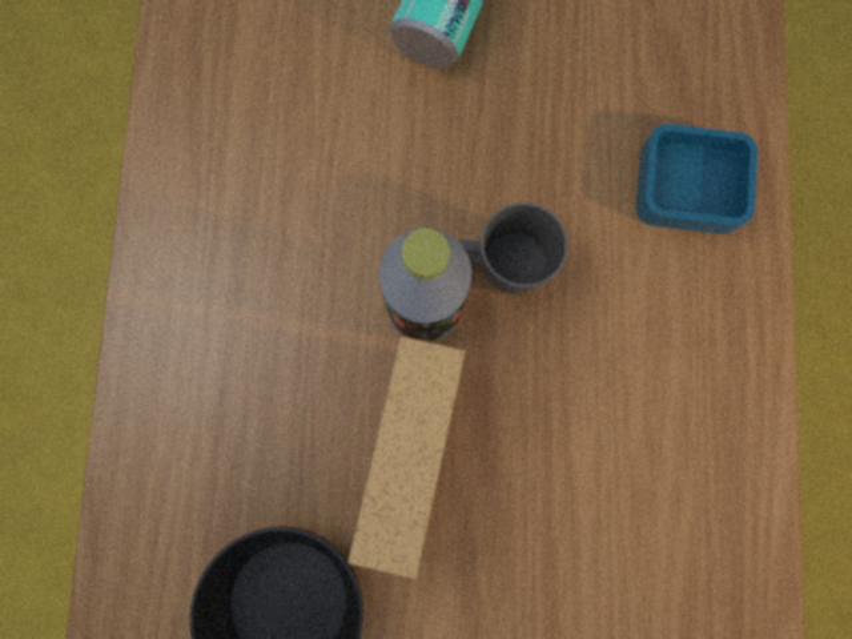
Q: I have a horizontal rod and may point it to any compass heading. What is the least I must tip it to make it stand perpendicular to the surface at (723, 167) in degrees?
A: Approximately 90°.
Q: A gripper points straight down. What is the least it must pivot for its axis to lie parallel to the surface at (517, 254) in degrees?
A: Approximately 90°.
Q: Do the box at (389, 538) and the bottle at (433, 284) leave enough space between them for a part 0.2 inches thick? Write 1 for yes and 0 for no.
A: 1
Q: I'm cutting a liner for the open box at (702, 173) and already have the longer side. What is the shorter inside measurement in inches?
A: Approximately 2.8 inches.
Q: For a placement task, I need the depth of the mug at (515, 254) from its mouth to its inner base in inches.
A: Approximately 2.4 inches.
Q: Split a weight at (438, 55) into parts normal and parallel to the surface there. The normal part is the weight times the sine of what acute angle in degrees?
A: Approximately 0°.
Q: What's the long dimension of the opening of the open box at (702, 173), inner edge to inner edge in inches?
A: Approximately 3.2 inches.
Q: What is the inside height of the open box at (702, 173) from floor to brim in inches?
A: Approximately 0.9 inches.
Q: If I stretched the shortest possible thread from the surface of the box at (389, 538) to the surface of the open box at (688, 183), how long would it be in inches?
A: Approximately 8.3 inches.
